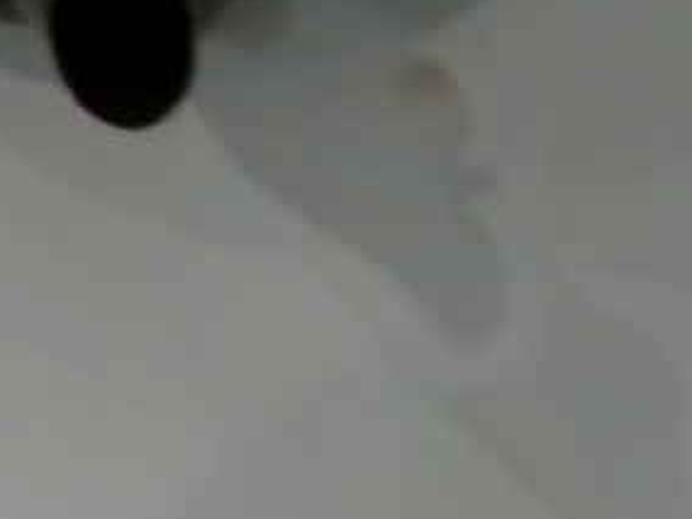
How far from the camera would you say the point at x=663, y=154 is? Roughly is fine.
Its depth is about 22 cm.
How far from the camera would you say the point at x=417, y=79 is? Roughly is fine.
Its depth is about 23 cm.
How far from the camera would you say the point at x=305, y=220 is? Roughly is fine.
Its depth is about 22 cm.
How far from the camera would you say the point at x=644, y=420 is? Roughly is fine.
Its depth is about 20 cm.
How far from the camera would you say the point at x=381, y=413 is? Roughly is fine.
Its depth is about 21 cm.
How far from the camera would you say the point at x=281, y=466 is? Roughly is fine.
Its depth is about 21 cm.
